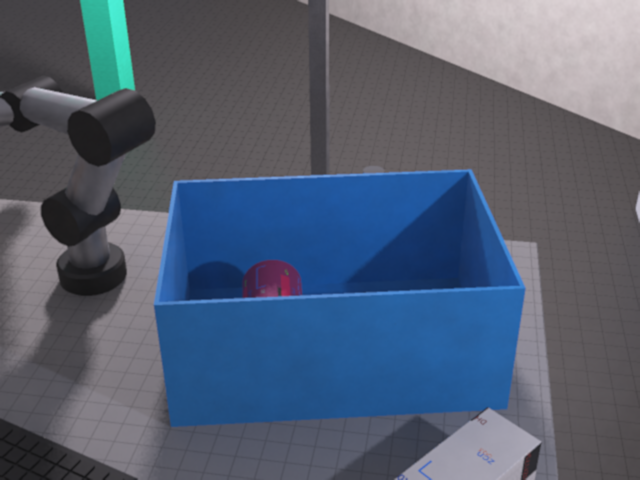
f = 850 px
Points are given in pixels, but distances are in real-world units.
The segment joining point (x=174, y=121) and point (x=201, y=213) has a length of 8.6 feet.
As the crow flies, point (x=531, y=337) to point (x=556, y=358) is 4.3 feet.
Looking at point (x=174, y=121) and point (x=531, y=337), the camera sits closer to point (x=531, y=337).
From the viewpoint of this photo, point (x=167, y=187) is 10.3 feet away.
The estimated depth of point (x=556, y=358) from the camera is 7.6 feet.
